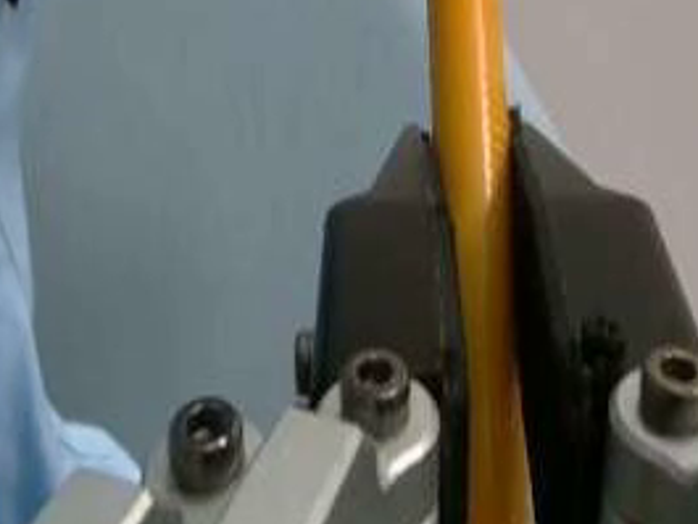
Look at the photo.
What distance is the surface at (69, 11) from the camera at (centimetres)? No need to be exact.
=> 61 centimetres
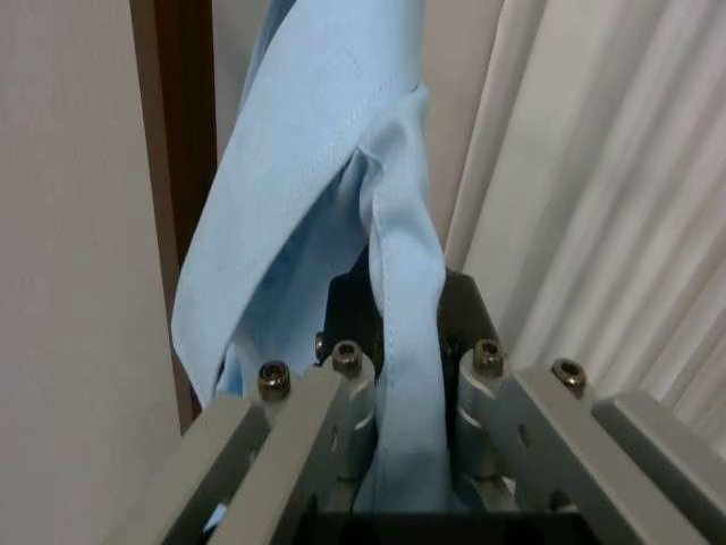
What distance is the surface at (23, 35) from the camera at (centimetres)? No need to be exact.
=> 25 centimetres
